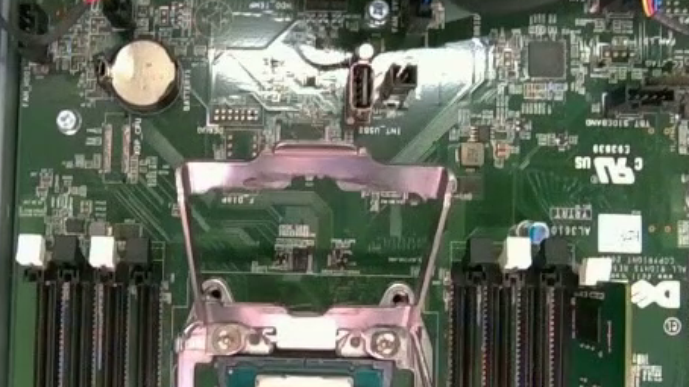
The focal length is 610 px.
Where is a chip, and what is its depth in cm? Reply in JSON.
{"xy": [545, 55], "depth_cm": 18.2}
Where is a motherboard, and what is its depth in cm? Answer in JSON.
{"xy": [572, 141], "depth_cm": 18.2}
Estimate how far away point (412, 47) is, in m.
0.185
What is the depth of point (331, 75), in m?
0.184
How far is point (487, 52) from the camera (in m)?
0.184
